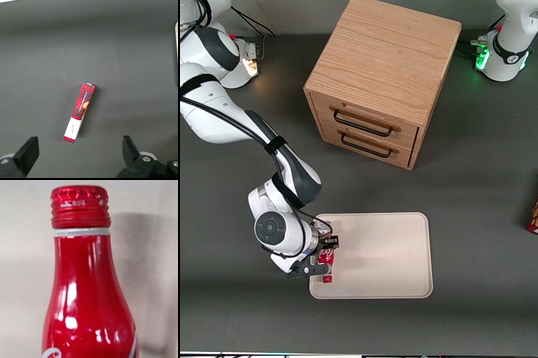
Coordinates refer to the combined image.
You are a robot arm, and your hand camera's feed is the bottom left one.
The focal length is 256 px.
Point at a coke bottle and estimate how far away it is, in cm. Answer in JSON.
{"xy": [89, 331], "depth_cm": 10.7}
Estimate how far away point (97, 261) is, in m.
0.109
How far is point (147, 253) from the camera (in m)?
0.170
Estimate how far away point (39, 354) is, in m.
0.194
